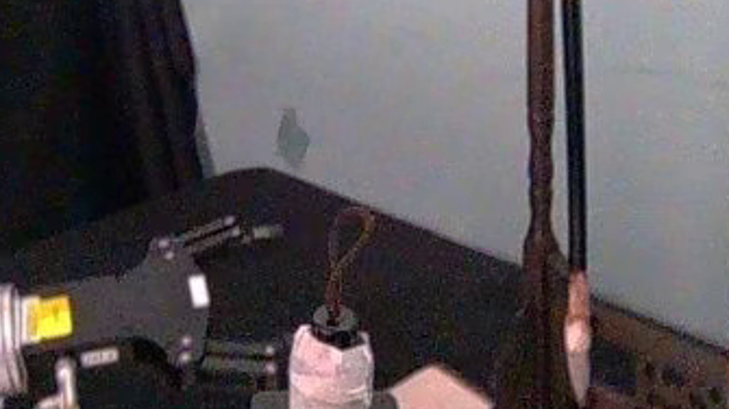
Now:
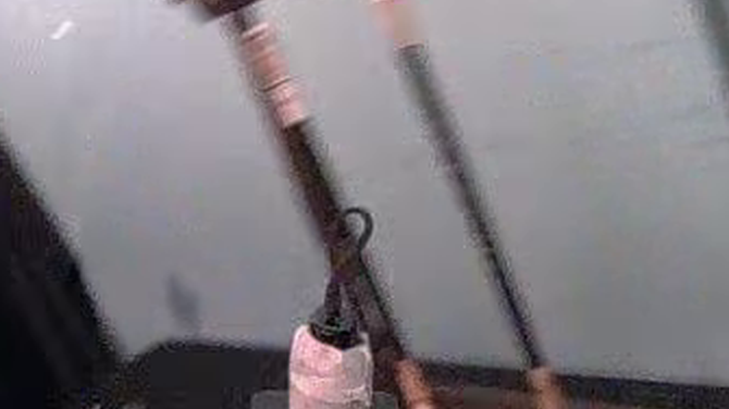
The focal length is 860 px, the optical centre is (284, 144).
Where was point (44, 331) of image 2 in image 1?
[144, 122]
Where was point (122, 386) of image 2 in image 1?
[210, 198]
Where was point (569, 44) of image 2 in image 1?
out of view
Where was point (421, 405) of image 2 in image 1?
[579, 322]
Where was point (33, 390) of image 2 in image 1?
[116, 174]
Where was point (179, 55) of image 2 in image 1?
out of view
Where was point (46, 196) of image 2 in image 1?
out of view
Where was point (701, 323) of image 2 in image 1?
out of view
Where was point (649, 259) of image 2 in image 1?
out of view
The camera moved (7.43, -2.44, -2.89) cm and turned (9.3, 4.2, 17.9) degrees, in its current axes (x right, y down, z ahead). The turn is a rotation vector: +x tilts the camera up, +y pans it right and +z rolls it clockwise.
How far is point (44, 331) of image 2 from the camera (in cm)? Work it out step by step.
Match in image 1: (144, 122)
Lens distortion: small
With the camera's turn undone = (144, 122) rotated by (-9.3, -4.2, -17.9) degrees = (99, 316)
Disparity in x = 99 - 44 = 55 px
Pixels from centre = 99 - 284 = -185 px
Depth = (focal length × move right - pixels from centre × move ahead) / disparity = (860 × 7.43 - (-185) × (-2.89)) / 55 = (6389.8 - 534.65) / 55 = 5855.15 / 55 = 106.5 cm
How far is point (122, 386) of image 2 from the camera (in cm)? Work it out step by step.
Match in image 1: (210, 198)
Lens distortion: small
With the camera's turn undone = (210, 198) rotated by (-9.3, -4.2, -17.9) degrees = (187, 371)
Disparity in x = 187 - 122 = 65 px
Pixels from centre = 187 - 284 = -97 px
Depth = (focal length × move right - pixels from centre × move ahead) / disparity = (860 × 7.43 - (-97) × (-2.89)) / 65 = (6389.8 - 280.33) / 65 = 6109.47 / 65 = 94.0 cm
